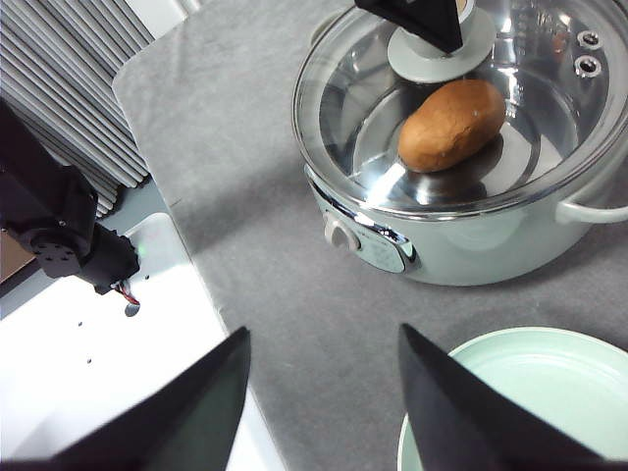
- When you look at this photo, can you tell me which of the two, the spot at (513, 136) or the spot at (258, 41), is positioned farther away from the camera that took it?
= spot at (258, 41)
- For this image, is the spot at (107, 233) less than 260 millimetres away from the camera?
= no
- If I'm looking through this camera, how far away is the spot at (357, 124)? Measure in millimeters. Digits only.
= 432
